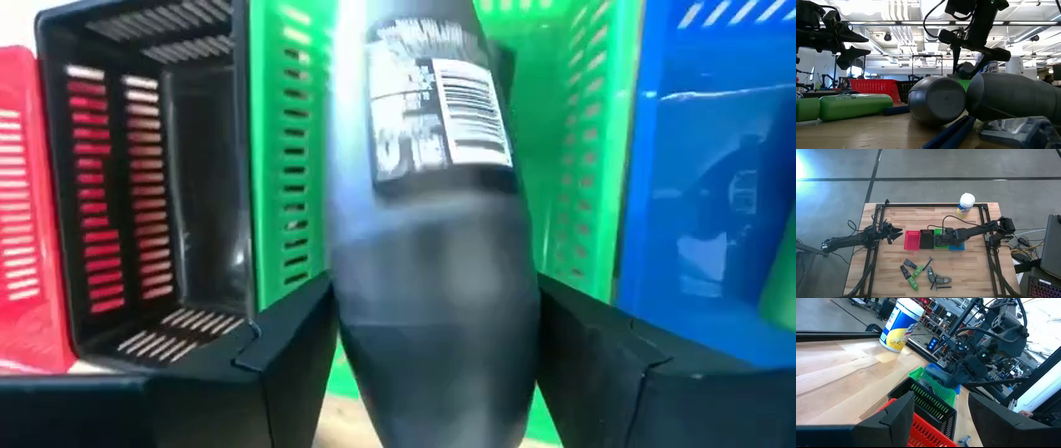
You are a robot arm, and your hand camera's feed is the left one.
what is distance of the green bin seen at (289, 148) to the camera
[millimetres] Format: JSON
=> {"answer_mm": 154}
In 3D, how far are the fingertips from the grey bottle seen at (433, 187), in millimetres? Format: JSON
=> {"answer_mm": 44}
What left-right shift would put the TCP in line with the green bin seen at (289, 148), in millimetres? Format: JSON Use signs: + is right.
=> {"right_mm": -52}
